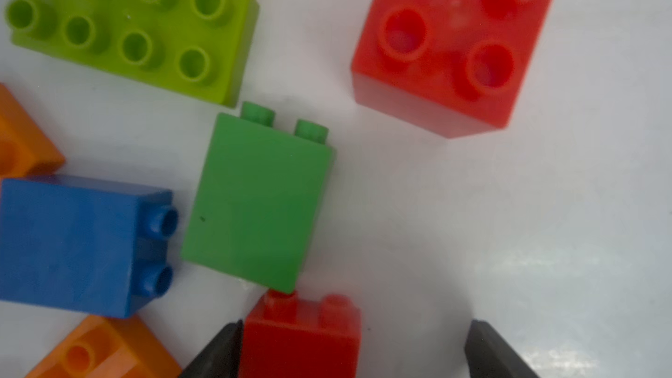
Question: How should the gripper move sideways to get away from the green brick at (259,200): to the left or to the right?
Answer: right

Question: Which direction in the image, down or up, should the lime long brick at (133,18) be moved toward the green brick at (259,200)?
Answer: down

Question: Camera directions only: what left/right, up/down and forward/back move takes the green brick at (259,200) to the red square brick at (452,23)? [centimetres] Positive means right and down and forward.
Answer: (4.3, -3.3, -2.4)

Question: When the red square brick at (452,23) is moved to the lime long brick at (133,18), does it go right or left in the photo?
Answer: left

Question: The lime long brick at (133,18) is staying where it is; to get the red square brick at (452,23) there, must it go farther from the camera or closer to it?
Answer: farther

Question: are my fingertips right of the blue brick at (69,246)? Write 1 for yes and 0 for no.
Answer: 1

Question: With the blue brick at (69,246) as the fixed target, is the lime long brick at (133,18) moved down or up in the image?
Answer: down

